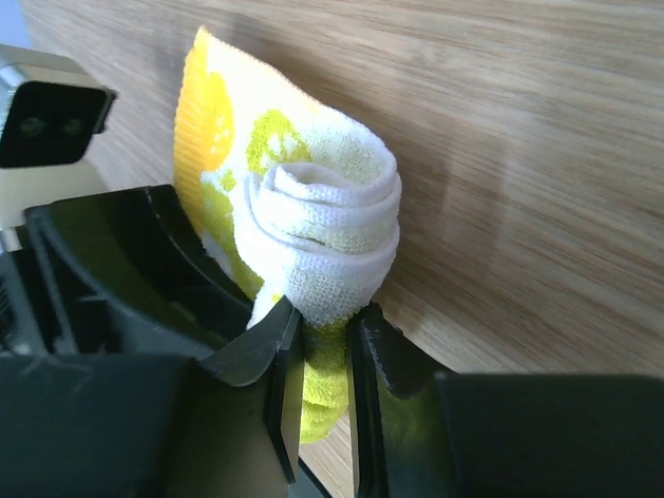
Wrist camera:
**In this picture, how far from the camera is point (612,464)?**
roughly 29 millimeters

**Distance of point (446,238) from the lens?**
roughly 121 millimeters

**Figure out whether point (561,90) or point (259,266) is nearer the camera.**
point (561,90)

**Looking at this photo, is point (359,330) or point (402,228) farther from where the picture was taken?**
point (402,228)

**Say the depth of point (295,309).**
roughly 117 millimeters

